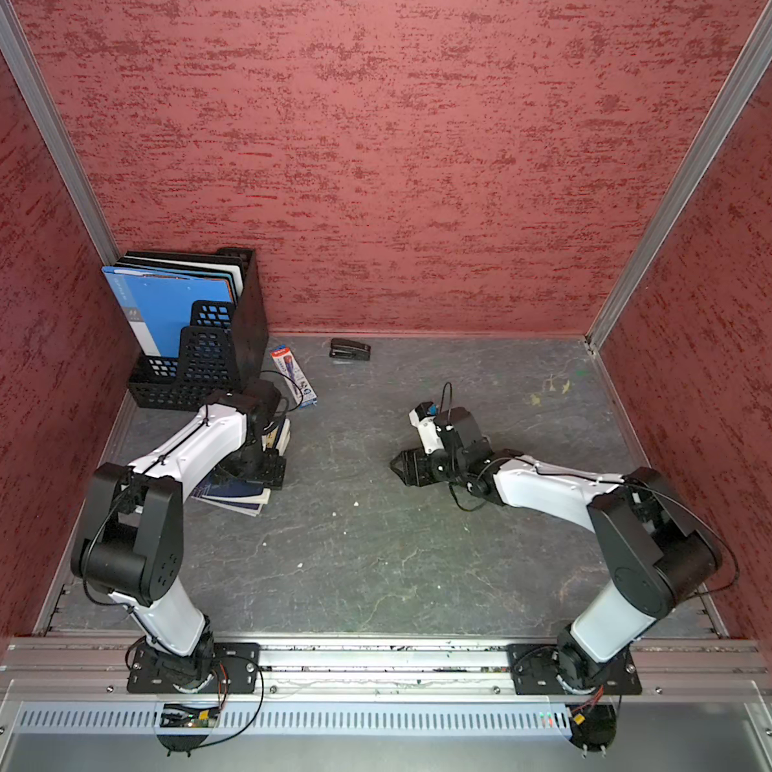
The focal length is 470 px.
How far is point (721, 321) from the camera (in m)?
0.858
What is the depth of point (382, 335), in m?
1.258
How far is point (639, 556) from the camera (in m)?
0.467
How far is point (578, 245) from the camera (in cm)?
105.5
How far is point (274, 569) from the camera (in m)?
0.860
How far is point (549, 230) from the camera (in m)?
1.019
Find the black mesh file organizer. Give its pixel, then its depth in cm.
(226, 343), 88.2 cm
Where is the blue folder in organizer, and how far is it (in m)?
(158, 306), 0.940 m
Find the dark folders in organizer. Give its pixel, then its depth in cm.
(168, 262), 92.6 cm
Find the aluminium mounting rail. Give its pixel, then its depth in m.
(336, 671), 0.768 m
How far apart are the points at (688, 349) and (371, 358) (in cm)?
67.3
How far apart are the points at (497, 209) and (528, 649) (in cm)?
82.5
